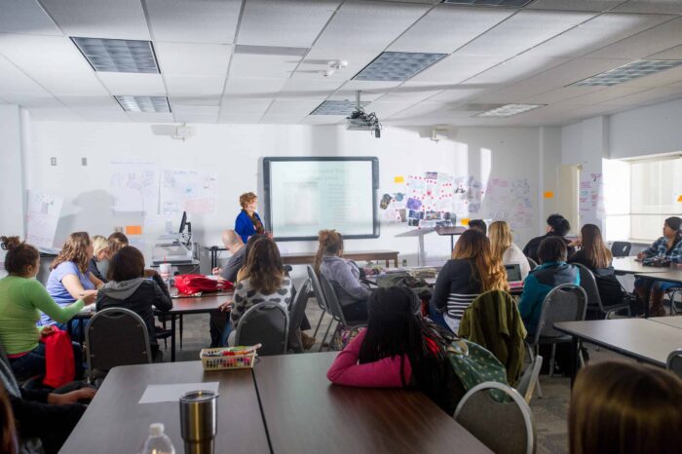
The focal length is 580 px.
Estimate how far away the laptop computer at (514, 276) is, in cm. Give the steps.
Edges: (512, 263), (518, 289)
Actual span ≈ 21.7 cm
Span in pixels = √((518 - 512)² + (289 - 263)²) = 27 px
Depth = focal length · actual span / span in pixels = 580 · 21.7 / 27 = 466.1 cm
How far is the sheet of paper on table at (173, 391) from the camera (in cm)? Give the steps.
Edges: (142, 394), (218, 390)
Actual span ≈ 26.8 cm
Span in pixels = √((218 - 142)² + (394 - 390)²) = 76 px
Depth = focal length · actual span / span in pixels = 580 · 26.8 / 76 = 204.5 cm
